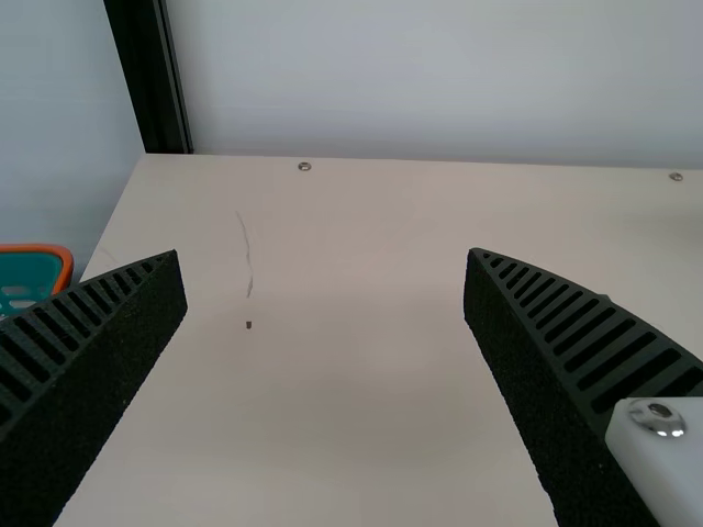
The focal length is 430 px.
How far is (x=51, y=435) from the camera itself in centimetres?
7.6

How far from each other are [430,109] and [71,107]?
0.392 meters

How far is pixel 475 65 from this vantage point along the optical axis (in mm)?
459

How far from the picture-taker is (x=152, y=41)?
0.378 meters

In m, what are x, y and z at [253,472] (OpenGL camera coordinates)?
(-0.055, -0.121, -0.238)

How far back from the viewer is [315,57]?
1.449ft

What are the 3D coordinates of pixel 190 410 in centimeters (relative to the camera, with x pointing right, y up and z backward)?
(-9.8, -9.4, -26.0)

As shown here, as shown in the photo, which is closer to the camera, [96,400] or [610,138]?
[96,400]

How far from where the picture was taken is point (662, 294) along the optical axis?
14.38 inches

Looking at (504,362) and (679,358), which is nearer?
(679,358)

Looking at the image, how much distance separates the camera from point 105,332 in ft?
0.302

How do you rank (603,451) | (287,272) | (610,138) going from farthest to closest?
(610,138) → (287,272) → (603,451)

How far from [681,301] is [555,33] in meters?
0.290

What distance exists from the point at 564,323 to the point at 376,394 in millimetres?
205

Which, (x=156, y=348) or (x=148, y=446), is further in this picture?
(x=148, y=446)

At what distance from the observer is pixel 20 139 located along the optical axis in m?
0.475

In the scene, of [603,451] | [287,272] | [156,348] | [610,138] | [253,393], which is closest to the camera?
[603,451]

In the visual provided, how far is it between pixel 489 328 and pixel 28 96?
534mm

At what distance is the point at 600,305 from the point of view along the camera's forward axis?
0.089 metres

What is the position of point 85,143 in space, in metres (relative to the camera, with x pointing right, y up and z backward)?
(-0.305, 0.130, -0.486)

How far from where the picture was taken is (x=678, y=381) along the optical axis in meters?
0.071

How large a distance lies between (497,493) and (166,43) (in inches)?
17.55

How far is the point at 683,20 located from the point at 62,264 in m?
0.652
